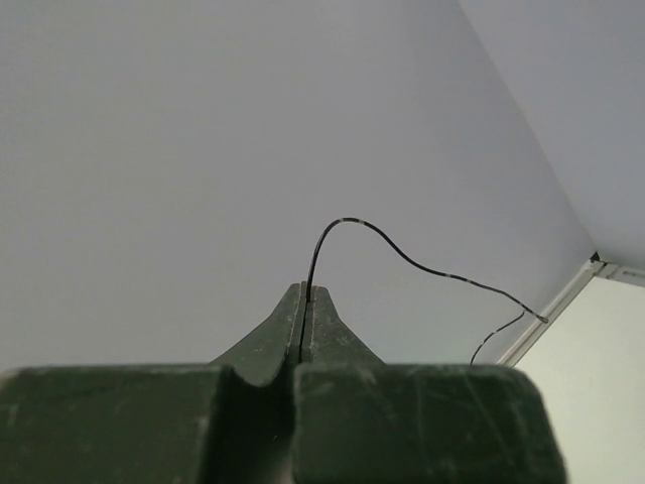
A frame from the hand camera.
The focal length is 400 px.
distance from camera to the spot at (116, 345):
0.549 m
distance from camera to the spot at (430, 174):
0.687 m
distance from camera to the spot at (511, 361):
0.787 m
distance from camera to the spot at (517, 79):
0.689 m
